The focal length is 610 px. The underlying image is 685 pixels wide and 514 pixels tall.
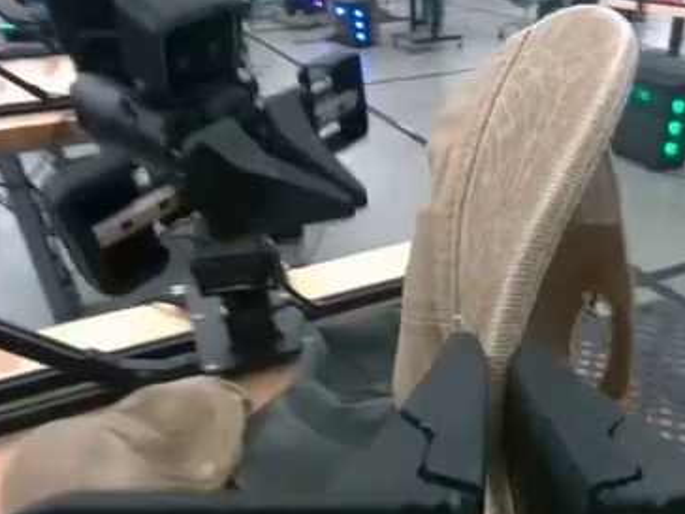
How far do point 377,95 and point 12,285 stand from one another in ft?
9.729

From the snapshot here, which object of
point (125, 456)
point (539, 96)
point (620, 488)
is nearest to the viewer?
point (620, 488)

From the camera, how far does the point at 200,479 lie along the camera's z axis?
51.0cm

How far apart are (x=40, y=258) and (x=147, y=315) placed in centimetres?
123.3

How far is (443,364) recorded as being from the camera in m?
0.089

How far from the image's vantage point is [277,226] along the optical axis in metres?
0.310

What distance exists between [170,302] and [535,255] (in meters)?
0.783

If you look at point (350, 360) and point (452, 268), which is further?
point (350, 360)

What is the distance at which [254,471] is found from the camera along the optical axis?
52.0cm

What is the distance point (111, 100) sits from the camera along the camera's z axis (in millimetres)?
360

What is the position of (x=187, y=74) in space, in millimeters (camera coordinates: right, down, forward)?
(-77, -93, 324)

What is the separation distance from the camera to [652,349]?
1.386ft

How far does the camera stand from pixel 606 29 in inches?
4.14

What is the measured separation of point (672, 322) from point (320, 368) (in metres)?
0.336

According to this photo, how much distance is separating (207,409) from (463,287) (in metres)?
0.477

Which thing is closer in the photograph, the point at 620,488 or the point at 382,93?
the point at 620,488

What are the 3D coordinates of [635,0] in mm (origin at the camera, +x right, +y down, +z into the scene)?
(1631, -1430, 3195)

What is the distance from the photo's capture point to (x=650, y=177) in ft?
9.920

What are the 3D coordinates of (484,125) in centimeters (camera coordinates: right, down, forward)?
(3.0, -2.8, 12.6)

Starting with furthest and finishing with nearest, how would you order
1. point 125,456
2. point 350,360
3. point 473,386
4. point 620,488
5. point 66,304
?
1. point 66,304
2. point 350,360
3. point 125,456
4. point 473,386
5. point 620,488

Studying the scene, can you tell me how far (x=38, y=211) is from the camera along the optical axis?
185.6 cm

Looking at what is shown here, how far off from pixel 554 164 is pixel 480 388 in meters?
0.041

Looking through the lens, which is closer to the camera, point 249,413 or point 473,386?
point 473,386
